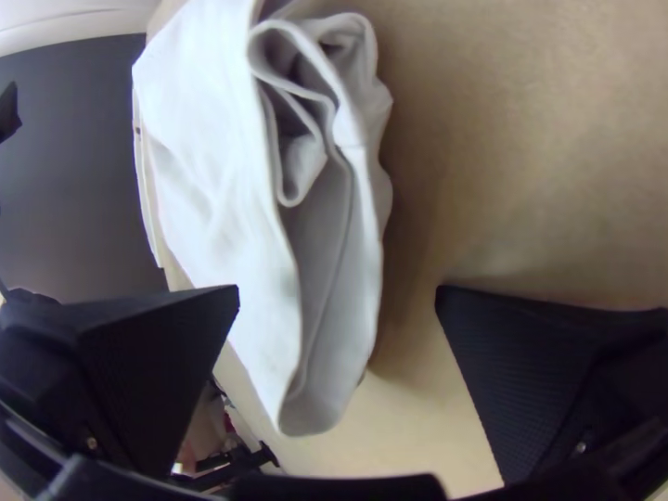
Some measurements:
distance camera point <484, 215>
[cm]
9.6 centimetres

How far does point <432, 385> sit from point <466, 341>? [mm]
62 millimetres

